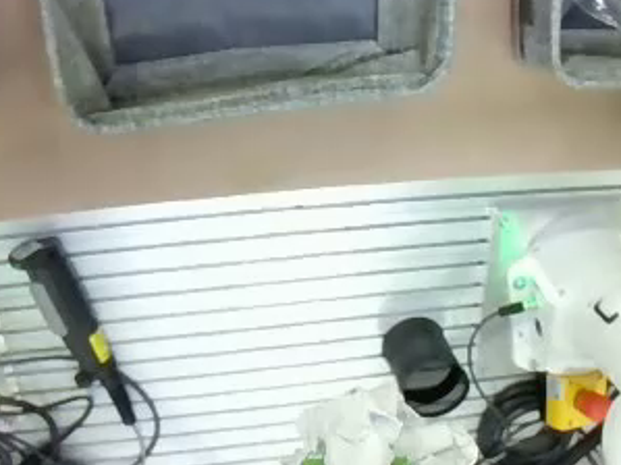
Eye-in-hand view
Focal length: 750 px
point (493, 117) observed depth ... 25.6 in.
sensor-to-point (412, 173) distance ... 26.1 in.
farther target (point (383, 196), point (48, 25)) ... Point (383, 196).
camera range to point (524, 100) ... 25.5 in.
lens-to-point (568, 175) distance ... 33.8 in.
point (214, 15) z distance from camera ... 22.3 in.
